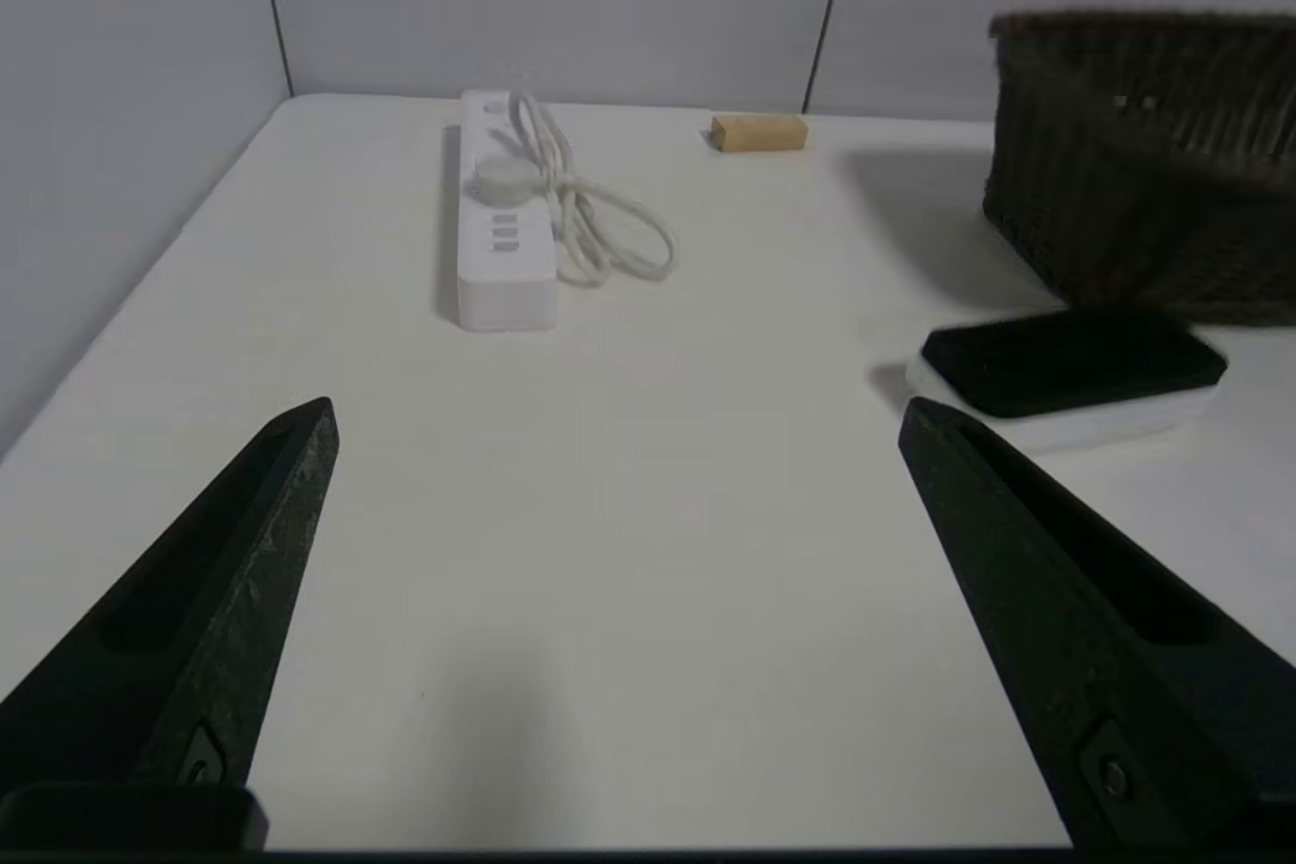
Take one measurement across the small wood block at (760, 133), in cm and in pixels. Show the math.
True span ≈ 6.6 cm
Edges: (709, 133), (807, 133)
Apparent span = 807 − 709 = 98 px
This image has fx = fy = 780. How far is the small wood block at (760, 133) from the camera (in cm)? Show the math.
Distance from the camera = focal length × true span ÷ apparent span = 780 × 6.6 ÷ 98 = 52.5 cm
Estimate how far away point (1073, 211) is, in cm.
39.5
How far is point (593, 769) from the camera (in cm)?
25.3
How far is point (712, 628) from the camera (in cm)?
28.7
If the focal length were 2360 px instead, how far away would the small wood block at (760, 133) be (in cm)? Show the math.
Distance from the camera = focal length × true span ÷ apparent span = 2360 × 6.6 ÷ 98 = 158.9 cm
